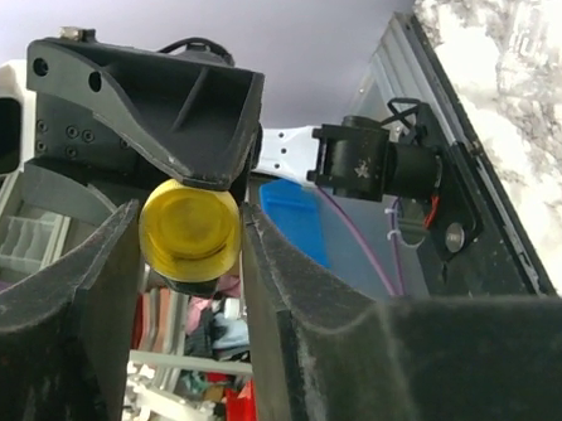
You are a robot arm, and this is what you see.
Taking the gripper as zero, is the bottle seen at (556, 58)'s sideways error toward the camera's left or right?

Right

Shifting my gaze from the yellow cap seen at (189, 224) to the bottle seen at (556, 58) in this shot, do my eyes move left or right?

Right

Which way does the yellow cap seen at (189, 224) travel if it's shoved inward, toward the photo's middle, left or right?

Right

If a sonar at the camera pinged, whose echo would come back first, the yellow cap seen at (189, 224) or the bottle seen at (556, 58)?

The yellow cap

